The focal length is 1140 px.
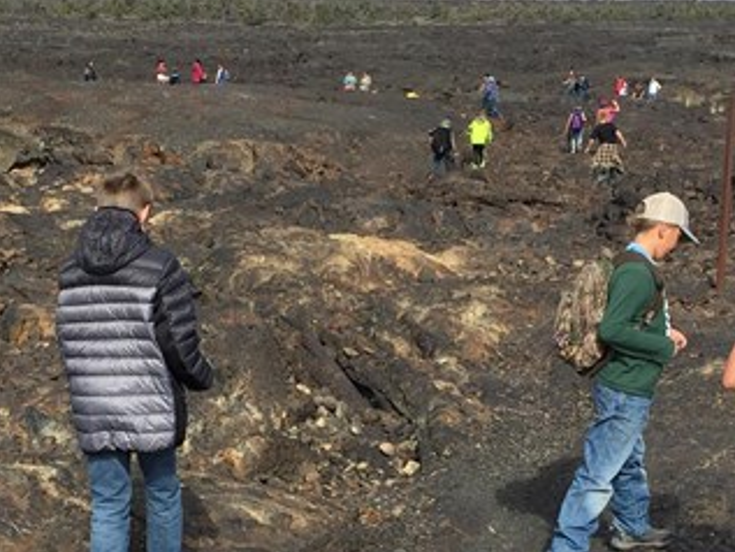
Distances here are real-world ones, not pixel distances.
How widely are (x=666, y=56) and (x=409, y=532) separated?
46583 millimetres

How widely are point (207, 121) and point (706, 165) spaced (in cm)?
1024

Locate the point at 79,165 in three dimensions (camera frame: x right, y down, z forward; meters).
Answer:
(-5.20, -1.99, 20.62)

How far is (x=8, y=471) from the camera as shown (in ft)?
21.6

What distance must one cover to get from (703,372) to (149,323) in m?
6.55

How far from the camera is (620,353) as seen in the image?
5528 millimetres

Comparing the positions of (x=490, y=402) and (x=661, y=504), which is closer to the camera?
(x=661, y=504)

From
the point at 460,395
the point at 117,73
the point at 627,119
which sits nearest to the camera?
the point at 460,395

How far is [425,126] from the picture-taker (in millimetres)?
26739

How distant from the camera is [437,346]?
10.7 meters

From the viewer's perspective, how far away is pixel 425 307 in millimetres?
11410

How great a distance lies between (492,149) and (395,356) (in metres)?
15.2

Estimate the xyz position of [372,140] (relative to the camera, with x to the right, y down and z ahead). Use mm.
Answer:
(99, -2914, 24477)

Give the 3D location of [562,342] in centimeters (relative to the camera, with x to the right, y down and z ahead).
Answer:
(96, 32, 561)

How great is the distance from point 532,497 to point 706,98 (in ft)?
96.5

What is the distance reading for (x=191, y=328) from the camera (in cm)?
480

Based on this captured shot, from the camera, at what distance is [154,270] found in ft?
15.4

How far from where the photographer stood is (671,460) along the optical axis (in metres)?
7.97

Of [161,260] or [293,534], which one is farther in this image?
[293,534]

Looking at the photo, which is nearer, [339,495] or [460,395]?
[339,495]

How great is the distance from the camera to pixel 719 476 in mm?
7502

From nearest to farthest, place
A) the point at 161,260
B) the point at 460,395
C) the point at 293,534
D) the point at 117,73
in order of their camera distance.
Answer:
1. the point at 161,260
2. the point at 293,534
3. the point at 460,395
4. the point at 117,73

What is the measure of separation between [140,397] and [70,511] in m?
1.88
